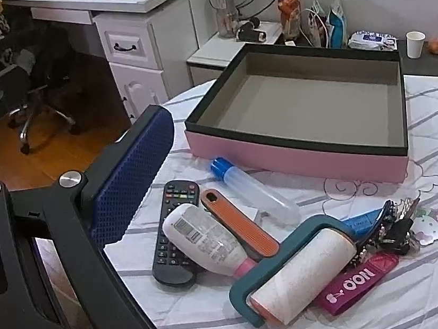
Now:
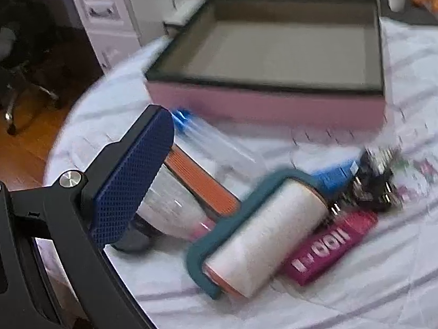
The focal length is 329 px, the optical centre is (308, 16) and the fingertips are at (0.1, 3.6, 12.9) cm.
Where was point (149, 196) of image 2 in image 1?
[193, 235]
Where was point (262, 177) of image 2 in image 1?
[299, 224]
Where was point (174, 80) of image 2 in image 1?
[212, 132]
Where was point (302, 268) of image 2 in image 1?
[333, 300]
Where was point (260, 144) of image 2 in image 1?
[295, 193]
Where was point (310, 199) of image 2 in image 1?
[342, 243]
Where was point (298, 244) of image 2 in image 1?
[330, 280]
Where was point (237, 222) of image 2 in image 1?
[279, 262]
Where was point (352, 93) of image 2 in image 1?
[377, 149]
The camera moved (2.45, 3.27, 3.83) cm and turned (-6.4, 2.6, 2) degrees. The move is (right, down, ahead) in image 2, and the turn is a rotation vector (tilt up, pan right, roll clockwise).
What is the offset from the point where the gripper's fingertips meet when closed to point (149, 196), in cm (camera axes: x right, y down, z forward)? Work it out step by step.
Same point in image 1: (193, 235)
Lens distortion: too large to triangulate
Estimated depth ≈ 21.7 cm
Right of the camera ≈ -13.1 cm
Down from the camera ≈ 14.7 cm
From the fingertips = (right, down, depth) − fingertips = (-13.1, 14.7, 21.7) − (0.1, 3.6, 12.9) = (-13.2, 11.1, 8.8) cm
If I closed now, would that point be between the fingertips? no
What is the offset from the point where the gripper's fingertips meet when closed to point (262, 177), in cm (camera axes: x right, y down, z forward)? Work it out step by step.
Same point in image 1: (299, 224)
Lens distortion: too large to triangulate
Estimated depth ≈ 29.1 cm
Right of the camera ≈ -4.4 cm
Down from the camera ≈ 15.7 cm
From the fingertips = (right, down, depth) − fingertips = (-4.4, 15.7, 29.1) − (0.1, 3.6, 12.9) = (-4.5, 12.1, 16.2) cm
If I closed now, would that point be between the fingertips? no
